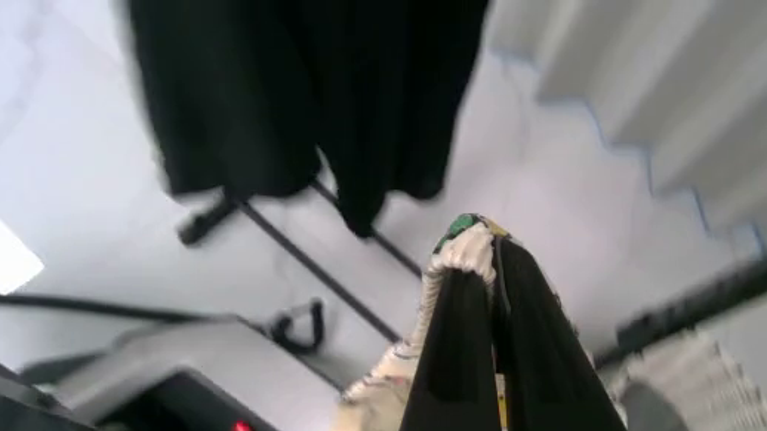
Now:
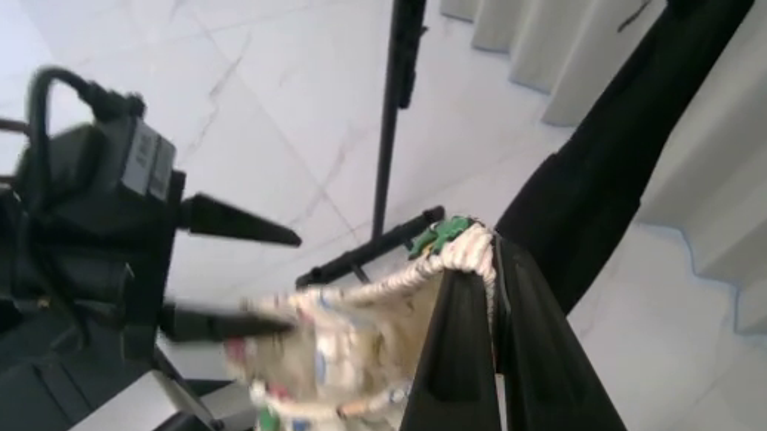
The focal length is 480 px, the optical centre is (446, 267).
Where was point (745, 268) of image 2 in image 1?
[650, 128]
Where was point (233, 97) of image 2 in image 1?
[54, 36]
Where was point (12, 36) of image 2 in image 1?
out of view
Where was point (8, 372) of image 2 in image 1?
out of view
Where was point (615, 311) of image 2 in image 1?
[528, 197]
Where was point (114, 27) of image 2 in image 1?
out of view
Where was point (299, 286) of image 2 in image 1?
[184, 237]
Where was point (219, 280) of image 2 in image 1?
[91, 249]
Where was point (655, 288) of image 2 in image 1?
[565, 165]
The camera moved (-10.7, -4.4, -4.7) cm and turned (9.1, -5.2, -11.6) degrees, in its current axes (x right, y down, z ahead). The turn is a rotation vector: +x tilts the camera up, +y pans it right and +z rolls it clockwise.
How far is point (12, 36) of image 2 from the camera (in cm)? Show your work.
In image 1: out of view, so can't triangulate
Estimated depth ≈ 119.1 cm
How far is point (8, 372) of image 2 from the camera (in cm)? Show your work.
In image 1: out of view, so can't triangulate
Estimated depth ≈ 42.9 cm
